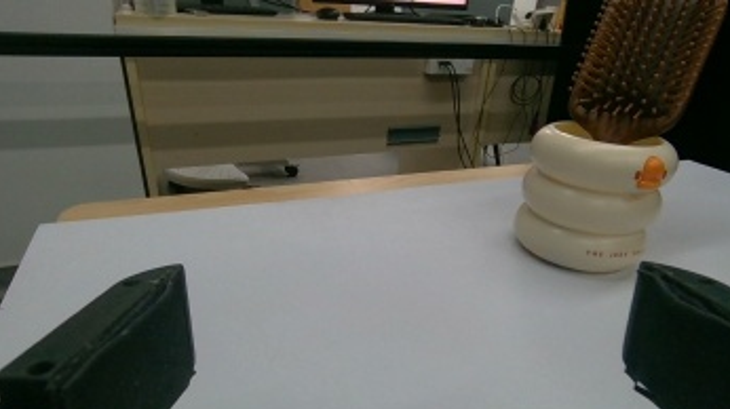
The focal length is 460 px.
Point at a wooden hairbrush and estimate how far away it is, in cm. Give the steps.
Pixel: (652, 36)
Opposite edges: (588, 41), (694, 83)
Span in pixels = √((694 − 588)² + (83 − 41)²) = 114 px
True span ≈ 8.3 cm
Depth = focal length × true span ÷ span in pixels = 460 × 8.3 ÷ 114 = 33.5 cm
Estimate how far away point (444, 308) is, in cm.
30.5
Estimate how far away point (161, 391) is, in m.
0.077
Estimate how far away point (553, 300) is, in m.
0.320
